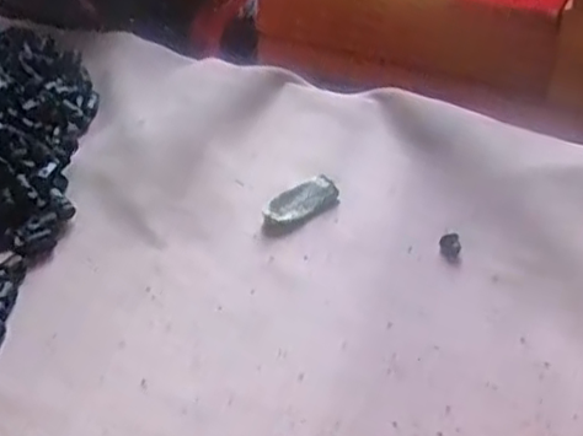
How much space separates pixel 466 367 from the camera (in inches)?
16.37

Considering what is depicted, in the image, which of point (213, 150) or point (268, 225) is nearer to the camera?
point (268, 225)

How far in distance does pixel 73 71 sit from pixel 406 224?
0.342 m

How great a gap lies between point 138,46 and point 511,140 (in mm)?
356

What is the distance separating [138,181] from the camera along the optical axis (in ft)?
1.760

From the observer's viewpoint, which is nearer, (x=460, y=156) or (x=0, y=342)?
(x=0, y=342)

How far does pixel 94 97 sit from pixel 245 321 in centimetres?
28.8

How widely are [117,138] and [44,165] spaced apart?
2.47 inches

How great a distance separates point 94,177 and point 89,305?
0.117m

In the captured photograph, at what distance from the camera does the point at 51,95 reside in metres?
0.616

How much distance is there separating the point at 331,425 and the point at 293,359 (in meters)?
0.048

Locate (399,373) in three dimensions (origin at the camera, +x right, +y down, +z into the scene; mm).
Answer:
(60, 88, 418)

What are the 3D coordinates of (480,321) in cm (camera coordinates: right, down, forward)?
(11.2, 6.2, 44.2)

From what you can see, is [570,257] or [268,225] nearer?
[570,257]

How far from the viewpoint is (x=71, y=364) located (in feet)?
1.403

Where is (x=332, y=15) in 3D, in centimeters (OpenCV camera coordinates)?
(8.2, -40.5, 147.4)

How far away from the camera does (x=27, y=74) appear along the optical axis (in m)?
0.631

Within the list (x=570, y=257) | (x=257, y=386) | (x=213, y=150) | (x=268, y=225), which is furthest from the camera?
(x=213, y=150)

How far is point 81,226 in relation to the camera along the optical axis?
50.9cm

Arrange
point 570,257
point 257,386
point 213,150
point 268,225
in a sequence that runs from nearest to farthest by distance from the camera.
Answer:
point 257,386 → point 570,257 → point 268,225 → point 213,150

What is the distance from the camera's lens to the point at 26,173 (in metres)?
0.521

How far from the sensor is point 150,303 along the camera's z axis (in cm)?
46.0

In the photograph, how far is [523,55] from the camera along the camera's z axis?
1374 millimetres
